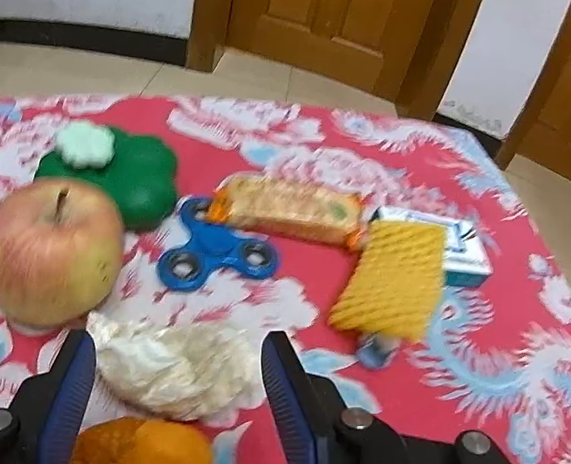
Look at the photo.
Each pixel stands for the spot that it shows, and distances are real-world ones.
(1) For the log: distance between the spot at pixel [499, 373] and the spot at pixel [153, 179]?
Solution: About 26.2 cm apart.
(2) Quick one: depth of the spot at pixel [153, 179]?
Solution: Depth: 24.3 cm.
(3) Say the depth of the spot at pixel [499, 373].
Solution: Looks like 24.5 cm.
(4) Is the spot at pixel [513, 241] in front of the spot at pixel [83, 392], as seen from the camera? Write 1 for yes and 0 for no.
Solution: 0
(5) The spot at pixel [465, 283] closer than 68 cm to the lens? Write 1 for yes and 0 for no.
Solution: 1
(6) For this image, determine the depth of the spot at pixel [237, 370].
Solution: Looks like 16.9 cm.
